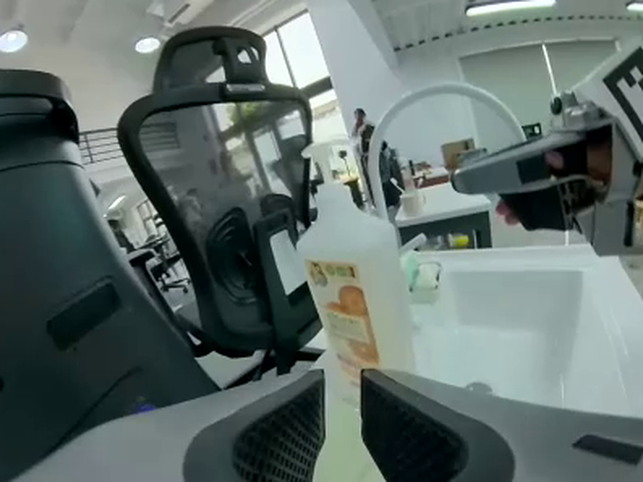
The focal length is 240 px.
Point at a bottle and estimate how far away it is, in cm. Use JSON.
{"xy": [349, 251], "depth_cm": 21.7}
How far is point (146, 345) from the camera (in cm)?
30.4
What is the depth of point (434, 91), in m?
0.25
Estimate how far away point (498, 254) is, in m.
0.47
